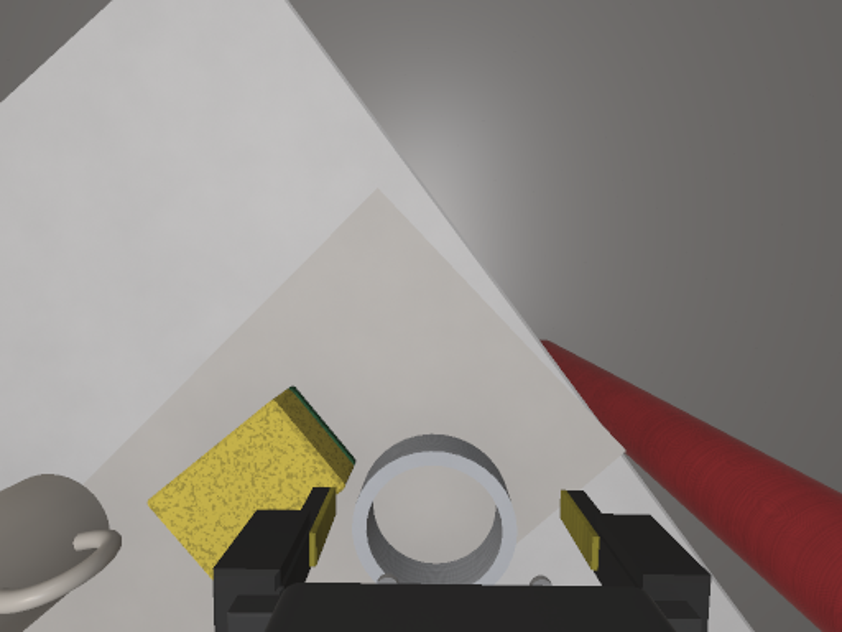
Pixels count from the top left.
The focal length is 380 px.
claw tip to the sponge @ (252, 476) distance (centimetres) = 12.4
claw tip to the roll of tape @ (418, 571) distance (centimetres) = 12.9
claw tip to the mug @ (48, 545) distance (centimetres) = 23.6
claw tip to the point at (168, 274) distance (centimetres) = 21.0
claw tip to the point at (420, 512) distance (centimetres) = 11.5
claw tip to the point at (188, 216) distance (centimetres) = 21.6
